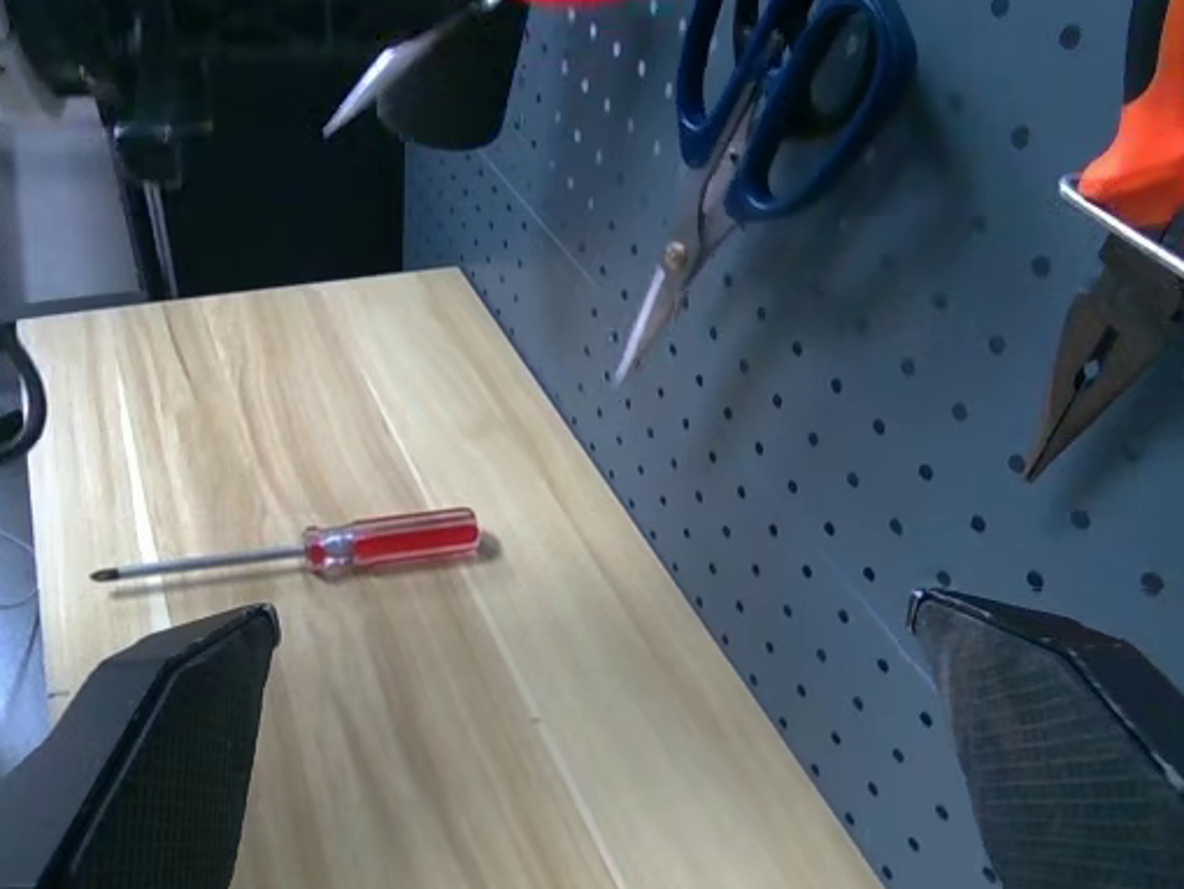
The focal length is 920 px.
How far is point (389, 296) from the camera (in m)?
0.637
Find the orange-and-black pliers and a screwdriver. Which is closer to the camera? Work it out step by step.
Orange-and-black pliers: at (1143, 180), depth: about 17.4 cm
Screwdriver: at (445, 534), depth: about 45.6 cm
Depths: 17.4 < 45.6
Closer: orange-and-black pliers
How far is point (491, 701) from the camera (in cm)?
40.6
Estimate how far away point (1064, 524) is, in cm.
24.5
